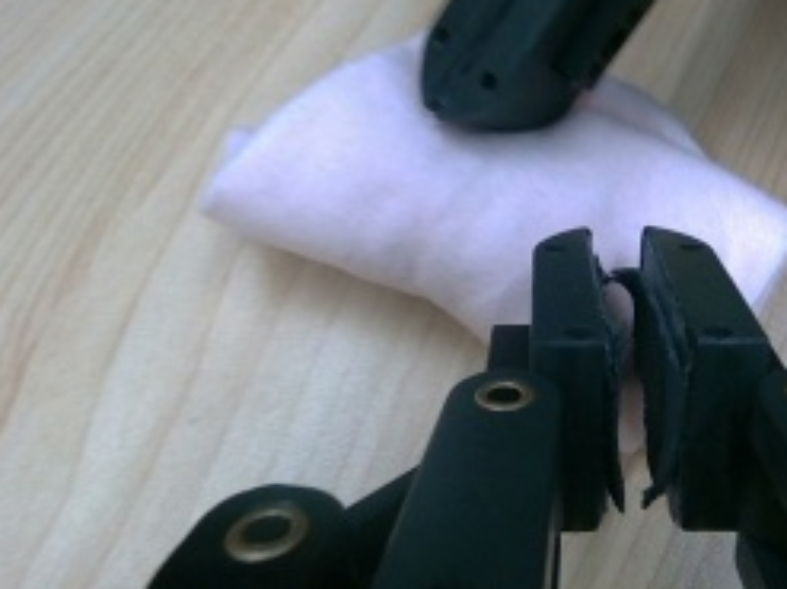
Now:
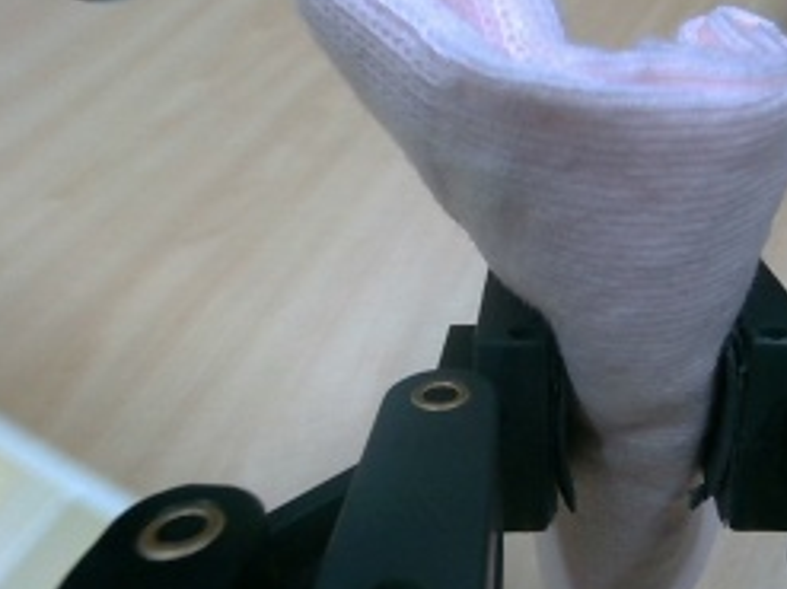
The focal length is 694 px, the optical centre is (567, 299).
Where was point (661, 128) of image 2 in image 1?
moved
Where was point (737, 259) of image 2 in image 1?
moved
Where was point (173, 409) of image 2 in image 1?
out of view
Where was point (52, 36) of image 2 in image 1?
out of view
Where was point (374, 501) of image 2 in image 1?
on the gripper
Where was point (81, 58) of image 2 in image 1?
out of view
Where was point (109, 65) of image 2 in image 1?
out of view
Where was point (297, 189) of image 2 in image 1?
out of view
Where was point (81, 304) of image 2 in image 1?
out of view
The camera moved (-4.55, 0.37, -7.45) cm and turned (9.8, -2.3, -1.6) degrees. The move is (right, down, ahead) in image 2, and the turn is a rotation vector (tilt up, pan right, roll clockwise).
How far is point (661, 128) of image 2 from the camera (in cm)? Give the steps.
Match in image 1: it moved, so can't triangulate
Depth by eye ≈ 6.2 cm
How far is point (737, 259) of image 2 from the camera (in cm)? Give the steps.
Match in image 1: it moved, so can't triangulate
Depth by eye ≈ 7.6 cm
